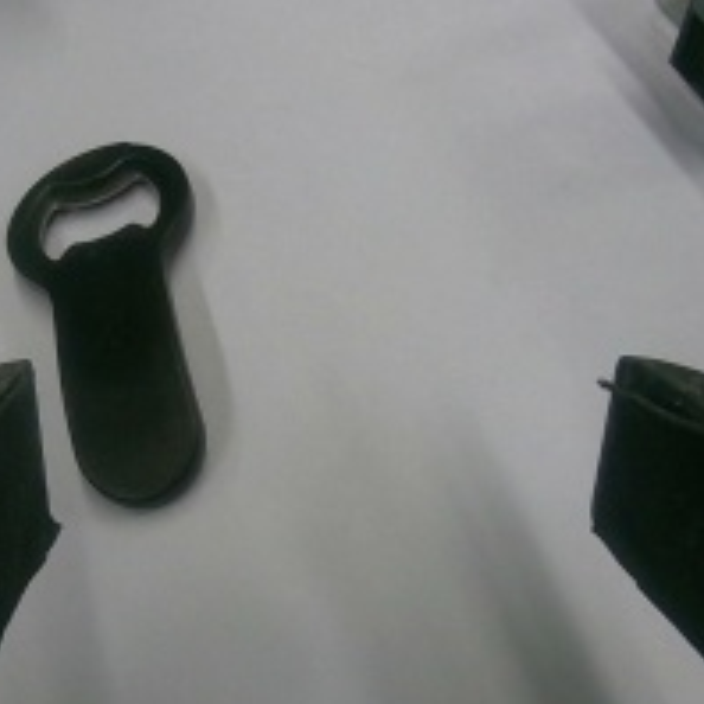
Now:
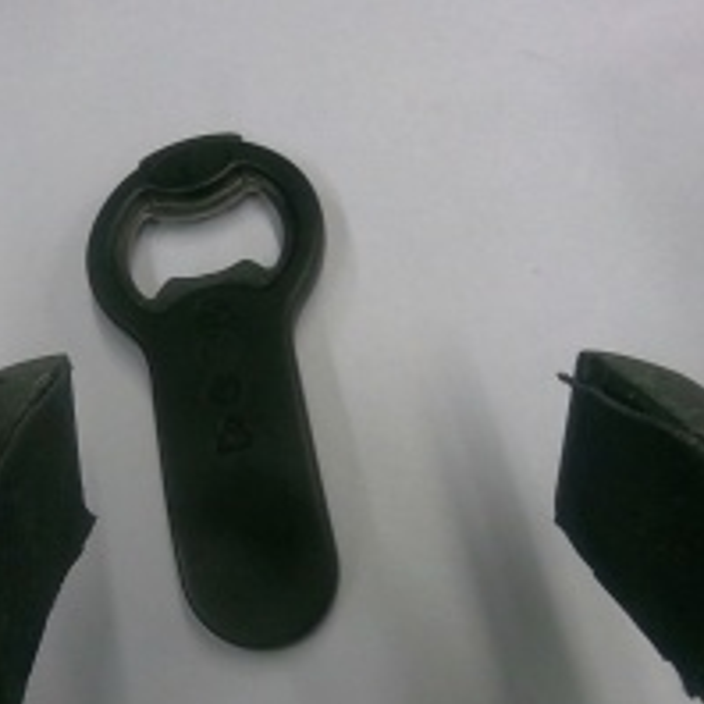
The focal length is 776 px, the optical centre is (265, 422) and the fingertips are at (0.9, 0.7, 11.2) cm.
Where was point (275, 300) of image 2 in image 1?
[154, 248]
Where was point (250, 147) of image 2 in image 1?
[137, 148]
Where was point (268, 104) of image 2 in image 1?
[153, 120]
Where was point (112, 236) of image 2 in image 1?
[27, 223]
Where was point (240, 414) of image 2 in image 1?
[122, 324]
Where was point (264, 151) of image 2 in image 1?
[148, 148]
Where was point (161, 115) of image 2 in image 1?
[70, 138]
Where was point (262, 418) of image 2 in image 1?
[141, 329]
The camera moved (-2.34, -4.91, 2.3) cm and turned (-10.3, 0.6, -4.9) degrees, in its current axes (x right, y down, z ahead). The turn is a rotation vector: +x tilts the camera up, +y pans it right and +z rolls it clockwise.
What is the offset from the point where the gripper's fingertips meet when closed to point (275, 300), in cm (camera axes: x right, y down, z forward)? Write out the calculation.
Same point in image 1: (154, 248)
Lens distortion: small
With the camera's turn undone = (154, 248) rotated by (10.3, -0.6, 4.9) degrees = (161, 83)
Shift in y = 83 - 300 = -217 px
Pixels from centre = 83 - 422 = -339 px
Depth = (focal length * move down - pixels from centre * move ahead) / shift = (776 * (-4.91) - (-339) * 2.3) / (-217) = (-3810.16 - (-779.7)) / (-217) = -3030.46 / (-217) = 14.0 cm
Right of the camera = (x - centre x) * depth / focal length = (275 - 265) * 14.0 / 776 = 0.2 cm
Down from the camera = (y - centre y) * depth / focal length = (300 - 422) * 14.0 / 776 = -2.2 cm
Offset = (right, down, depth) - fingertips = (0.2, -2.2, 14.0) - (0.9, 0.7, 11.2) = (-0.7, -2.9, 2.8) cm
Would the fingertips close on that exact spot? no
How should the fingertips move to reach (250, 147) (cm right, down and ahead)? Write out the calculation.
Same point in image 1: (137, 148)
Lens distortion: small
With the camera's turn undone = (137, 148) rotated by (10.3, -0.6, 4.9) degrees = (149, -34)
Shift in y = -34 - 147 = -181 px
Pixels from centre = -34 - 422 = -456 px
Depth = (focal length * move down - pixels from centre * move ahead) / shift = (776 * (-4.91) - (-456) * 2.3) / (-181) = (-3810.16 - (-1048.8)) / (-181) = -2761.36 / (-181) = 15.3 cm
Right of the camera = (x - centre x) * depth / focal length = (250 - 265) * 15.3 / 776 = -0.3 cm
Down from the camera = (y - centre y) * depth / focal length = (147 - 422) * 15.3 / 776 = -5.4 cm
Offset = (right, down, depth) - fingertips = (-0.3, -5.4, 15.3) - (0.9, 0.7, 11.2) = (-1.2, -6.1, 4.1) cm
Would the fingertips close on that exact spot? no
